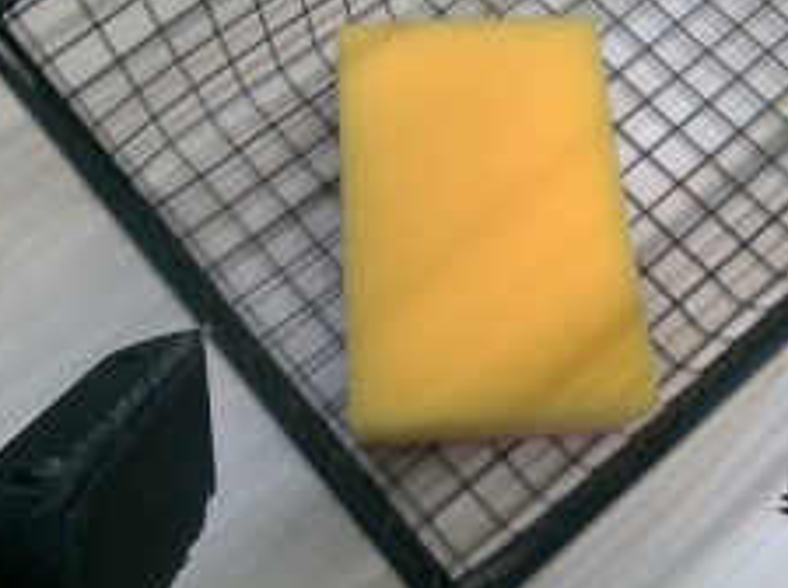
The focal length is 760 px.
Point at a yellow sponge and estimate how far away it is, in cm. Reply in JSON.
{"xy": [492, 225], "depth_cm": 17.6}
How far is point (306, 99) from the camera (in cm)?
22.5
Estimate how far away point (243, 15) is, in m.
0.232
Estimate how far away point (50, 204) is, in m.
0.218
